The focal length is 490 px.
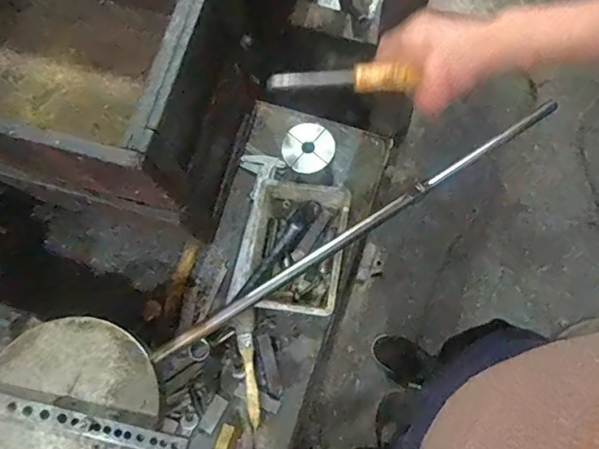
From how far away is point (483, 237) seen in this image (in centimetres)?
143.2

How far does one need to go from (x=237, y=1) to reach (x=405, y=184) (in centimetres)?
86.4

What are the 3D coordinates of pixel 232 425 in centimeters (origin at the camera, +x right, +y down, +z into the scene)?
(-8.4, 25.6, 63.1)

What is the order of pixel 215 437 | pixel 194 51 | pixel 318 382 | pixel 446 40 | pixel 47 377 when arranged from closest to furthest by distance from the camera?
pixel 446 40 < pixel 47 377 < pixel 215 437 < pixel 194 51 < pixel 318 382

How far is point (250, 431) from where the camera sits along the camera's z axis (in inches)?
24.87

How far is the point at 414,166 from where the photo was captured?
147.4 cm

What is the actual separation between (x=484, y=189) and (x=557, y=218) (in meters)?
0.228

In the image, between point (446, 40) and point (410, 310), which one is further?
point (410, 310)

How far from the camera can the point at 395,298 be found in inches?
54.76

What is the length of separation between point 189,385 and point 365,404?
80.3 cm

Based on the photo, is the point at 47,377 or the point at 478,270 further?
the point at 478,270

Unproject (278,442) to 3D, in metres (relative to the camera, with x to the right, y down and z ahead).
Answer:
(-0.026, 0.278, 0.629)

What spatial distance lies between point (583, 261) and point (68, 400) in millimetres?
1356

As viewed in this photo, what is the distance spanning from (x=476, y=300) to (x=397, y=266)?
0.243 metres

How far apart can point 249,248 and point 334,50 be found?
0.378 meters

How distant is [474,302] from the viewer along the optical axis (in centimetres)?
136.9

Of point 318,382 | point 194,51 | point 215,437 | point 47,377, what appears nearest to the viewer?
point 47,377

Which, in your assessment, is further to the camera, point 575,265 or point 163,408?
point 575,265

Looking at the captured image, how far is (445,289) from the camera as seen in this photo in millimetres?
1390

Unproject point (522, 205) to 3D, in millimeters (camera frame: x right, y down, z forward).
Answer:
(679, -58, 1457)

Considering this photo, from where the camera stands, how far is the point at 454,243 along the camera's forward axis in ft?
4.696

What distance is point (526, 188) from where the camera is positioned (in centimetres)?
147.0

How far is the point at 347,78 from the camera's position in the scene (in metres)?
0.430
